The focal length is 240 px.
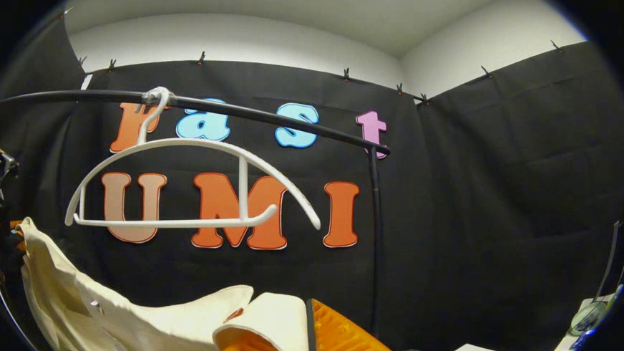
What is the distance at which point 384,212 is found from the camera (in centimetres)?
109.7

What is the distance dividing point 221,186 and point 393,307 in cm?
109.4

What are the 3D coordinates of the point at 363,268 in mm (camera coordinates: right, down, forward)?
(232, 452, 903)

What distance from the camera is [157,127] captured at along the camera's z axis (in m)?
0.82

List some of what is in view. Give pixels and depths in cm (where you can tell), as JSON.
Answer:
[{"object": "bare white hanger", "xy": [191, 182]}, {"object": "garment", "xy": [127, 332]}, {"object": "black rail", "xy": [285, 121], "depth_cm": 37.0}]

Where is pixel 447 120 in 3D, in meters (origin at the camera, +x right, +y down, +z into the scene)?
(0.876, -0.419, 1.257)

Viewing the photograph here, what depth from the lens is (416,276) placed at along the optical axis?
1.05 metres

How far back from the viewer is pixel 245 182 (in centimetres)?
21.4

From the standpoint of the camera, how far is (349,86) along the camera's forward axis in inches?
49.78

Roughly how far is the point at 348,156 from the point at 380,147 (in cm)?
58.0

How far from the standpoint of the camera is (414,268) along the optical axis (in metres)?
1.07

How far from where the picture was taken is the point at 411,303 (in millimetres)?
996

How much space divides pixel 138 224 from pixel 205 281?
63.0 cm

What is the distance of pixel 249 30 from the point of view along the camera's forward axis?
1.74 metres

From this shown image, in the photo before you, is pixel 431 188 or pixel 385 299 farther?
pixel 431 188

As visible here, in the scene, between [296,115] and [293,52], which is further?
[293,52]

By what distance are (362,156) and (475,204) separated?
676 mm

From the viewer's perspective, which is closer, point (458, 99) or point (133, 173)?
point (133, 173)
